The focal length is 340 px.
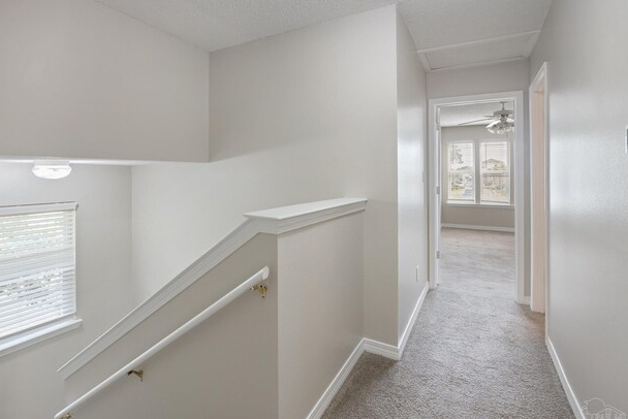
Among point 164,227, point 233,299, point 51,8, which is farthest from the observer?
point 164,227

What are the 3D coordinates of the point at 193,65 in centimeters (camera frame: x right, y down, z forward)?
(-116, -138, 325)

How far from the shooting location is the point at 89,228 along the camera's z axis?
374 cm

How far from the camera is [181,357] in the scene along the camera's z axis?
173cm

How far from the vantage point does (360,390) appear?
6.94 feet

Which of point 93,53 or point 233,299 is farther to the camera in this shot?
point 93,53

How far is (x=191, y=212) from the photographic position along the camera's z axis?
3587mm

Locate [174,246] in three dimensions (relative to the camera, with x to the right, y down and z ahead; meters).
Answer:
(-1.56, 0.41, 3.74)

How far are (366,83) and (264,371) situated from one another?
2053mm

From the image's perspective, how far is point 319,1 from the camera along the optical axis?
7.90 feet

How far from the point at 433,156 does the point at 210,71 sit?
260 centimetres

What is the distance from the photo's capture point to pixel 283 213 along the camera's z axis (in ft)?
5.16

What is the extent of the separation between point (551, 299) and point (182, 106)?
11.3 ft

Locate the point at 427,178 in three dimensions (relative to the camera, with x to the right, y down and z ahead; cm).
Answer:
(130, -36, 393)

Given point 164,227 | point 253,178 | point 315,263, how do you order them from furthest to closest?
point 164,227
point 253,178
point 315,263

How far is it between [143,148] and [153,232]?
137cm

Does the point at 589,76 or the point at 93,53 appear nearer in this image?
the point at 589,76

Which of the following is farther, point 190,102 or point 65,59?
point 190,102

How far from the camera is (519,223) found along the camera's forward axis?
357 cm

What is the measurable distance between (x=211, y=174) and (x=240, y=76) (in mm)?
988

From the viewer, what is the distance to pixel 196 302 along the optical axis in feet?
5.34

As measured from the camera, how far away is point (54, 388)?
341 cm

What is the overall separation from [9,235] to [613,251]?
4.50 m
